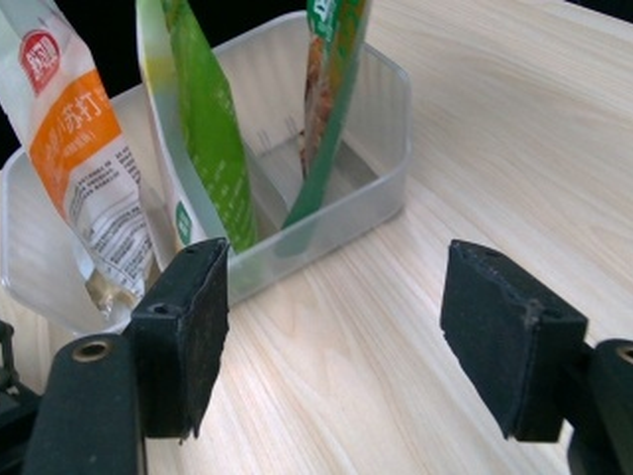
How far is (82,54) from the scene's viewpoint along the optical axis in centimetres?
23.7

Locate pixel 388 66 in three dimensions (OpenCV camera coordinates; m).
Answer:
(0.041, -0.097, 0.247)

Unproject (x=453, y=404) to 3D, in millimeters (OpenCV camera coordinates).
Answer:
(69, 84, 219)

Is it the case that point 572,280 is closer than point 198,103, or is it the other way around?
point 198,103

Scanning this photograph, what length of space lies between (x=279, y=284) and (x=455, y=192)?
0.441ft

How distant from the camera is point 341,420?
22.4 cm

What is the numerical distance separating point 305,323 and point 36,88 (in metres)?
0.183

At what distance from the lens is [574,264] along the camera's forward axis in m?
0.250

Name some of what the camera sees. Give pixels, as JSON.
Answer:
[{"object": "clear plastic container", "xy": [370, 129]}]

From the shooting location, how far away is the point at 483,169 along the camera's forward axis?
305mm

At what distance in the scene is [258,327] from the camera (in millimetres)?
267

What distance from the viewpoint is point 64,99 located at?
221mm

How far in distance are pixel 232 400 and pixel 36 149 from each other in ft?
0.536

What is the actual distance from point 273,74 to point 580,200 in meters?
0.227

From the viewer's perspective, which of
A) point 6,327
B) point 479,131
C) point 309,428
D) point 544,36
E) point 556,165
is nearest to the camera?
point 6,327

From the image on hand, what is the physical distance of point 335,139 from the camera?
0.213m

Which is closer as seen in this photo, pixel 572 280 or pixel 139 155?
pixel 572 280

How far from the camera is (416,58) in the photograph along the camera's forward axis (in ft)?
1.309
